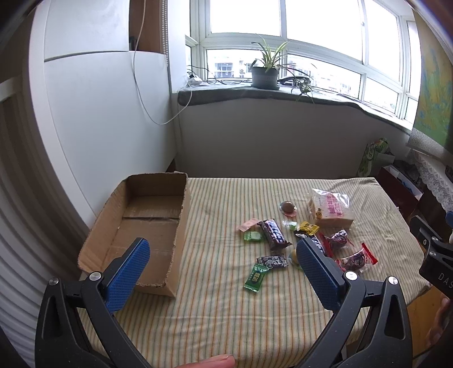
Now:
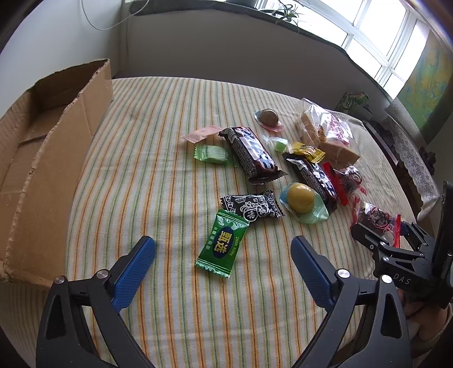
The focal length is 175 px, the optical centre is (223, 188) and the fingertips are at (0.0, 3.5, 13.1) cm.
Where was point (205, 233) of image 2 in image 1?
[248, 273]
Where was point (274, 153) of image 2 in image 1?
[289, 231]
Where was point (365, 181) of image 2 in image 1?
[361, 235]
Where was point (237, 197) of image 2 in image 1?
[264, 257]
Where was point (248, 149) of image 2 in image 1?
[271, 233]
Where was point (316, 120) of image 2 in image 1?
[316, 204]
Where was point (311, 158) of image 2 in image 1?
[309, 232]
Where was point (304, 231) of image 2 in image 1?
[300, 273]
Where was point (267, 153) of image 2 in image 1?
[281, 234]
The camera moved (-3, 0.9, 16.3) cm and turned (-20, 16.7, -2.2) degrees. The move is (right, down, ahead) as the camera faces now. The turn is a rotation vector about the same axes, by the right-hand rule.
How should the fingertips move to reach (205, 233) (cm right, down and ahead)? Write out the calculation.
Match in image 1: (248, 273)
Lens distortion: too large to triangulate
Estimated depth ≈ 12.3 cm
Right of the camera = (x - centre x) · depth / focal length = (205 - 223) · 12.3 / 175 = -1.3 cm
Down from the camera = (y - centre y) · depth / focal length = (233 - 188) · 12.3 / 175 = 3.2 cm
From the fingertips = (right, down, depth) - fingertips = (-1.3, 3.2, 12.3) - (0.0, 3.5, 13.1) = (-1.3, -0.3, -0.8) cm
Would closing now pinch that exact spot? yes
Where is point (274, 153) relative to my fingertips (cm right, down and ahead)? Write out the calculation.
Match in image 1: (289, 231)
Lens distortion: too large to triangulate
Estimated depth ≈ 19.4 cm
Right of the camera ≈ 5.9 cm
Down from the camera ≈ -4.1 cm
From the fingertips = (right, down, depth) - fingertips = (5.9, -4.1, 19.4) - (0.0, 3.5, 13.1) = (5.9, -7.6, 6.3) cm
Would closing now pinch that exact spot? no
